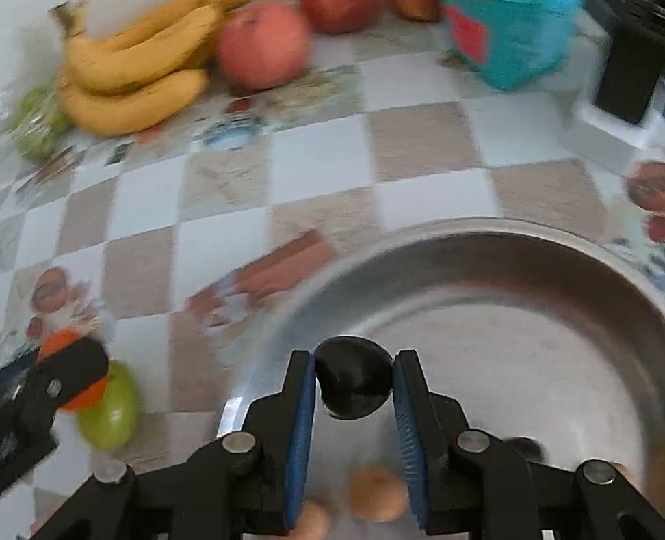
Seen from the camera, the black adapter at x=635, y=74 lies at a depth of 6.2 inches.
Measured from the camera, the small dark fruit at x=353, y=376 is 5.0 inches away.
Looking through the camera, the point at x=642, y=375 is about 6.1 inches away.
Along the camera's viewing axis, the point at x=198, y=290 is 9.6 inches out.
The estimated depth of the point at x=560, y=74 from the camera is 9.8 inches.
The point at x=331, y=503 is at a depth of 7.1 inches.
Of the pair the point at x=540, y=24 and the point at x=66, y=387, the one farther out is the point at x=540, y=24.
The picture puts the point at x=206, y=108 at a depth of 12.5 inches.
